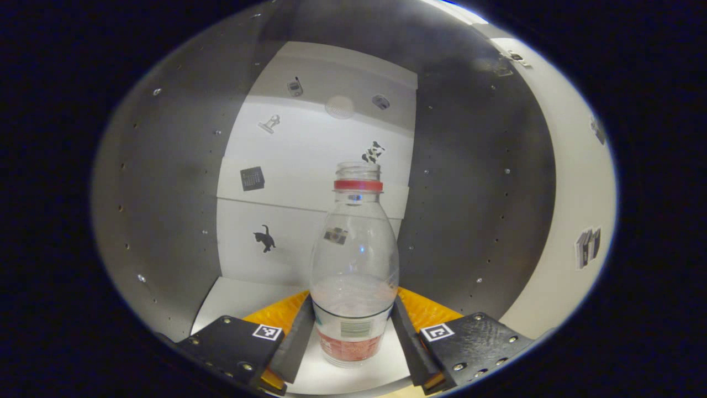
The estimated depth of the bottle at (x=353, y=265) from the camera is 0.095 meters.
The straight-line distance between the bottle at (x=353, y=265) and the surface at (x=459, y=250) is 0.204 meters.
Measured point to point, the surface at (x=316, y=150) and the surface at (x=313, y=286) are 0.259 meters apart.
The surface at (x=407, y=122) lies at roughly 0.358 meters from the camera.
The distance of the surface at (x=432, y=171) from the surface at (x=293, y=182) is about 0.253 meters.
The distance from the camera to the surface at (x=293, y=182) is 0.291 meters.
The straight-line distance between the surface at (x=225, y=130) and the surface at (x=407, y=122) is 0.375 meters.
